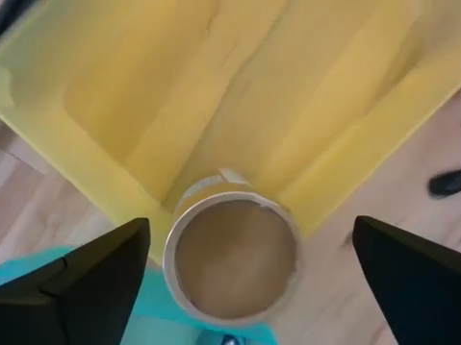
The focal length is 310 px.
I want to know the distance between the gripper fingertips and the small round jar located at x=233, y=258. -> Roughly 2.6 cm
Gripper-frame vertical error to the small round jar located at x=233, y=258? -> 2.1 cm down
